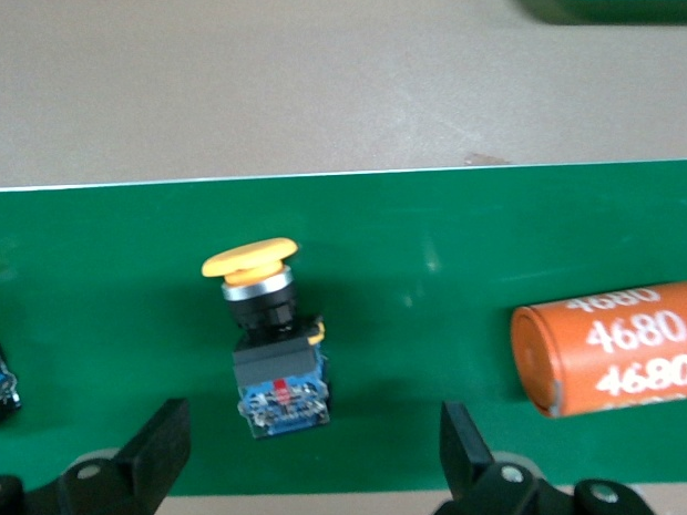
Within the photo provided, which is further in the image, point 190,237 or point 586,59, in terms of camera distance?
point 586,59

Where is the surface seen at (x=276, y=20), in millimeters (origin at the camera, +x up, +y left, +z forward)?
(139, 39, 249)

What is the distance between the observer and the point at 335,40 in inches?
9.82

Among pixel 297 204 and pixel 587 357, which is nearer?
pixel 587 357

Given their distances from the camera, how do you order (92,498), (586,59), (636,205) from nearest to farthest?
(92,498)
(636,205)
(586,59)

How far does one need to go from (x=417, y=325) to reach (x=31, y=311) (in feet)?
0.580

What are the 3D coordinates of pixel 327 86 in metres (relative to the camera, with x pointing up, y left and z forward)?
(0.101, 0.009, 0.252)

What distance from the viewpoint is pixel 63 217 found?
0.192 m

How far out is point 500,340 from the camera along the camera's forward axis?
192 mm

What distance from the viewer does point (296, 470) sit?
0.200 meters

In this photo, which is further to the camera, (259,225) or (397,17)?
(397,17)

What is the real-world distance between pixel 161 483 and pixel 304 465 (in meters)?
0.087

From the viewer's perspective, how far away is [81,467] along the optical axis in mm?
106

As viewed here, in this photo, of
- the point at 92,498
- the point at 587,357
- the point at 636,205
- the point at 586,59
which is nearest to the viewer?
the point at 92,498

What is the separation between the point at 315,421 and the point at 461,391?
0.234 ft

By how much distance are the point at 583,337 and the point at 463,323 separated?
48 millimetres

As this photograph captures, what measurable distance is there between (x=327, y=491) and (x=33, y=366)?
0.490 feet

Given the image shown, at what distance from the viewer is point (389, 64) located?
25.0cm

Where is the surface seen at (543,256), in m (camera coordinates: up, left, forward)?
(0.000, -0.088, 0.188)

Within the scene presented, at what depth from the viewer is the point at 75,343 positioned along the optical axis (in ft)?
0.649

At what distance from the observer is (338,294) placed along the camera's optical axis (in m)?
0.192

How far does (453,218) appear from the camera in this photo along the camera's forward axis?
18.7cm

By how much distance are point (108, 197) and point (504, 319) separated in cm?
18.5
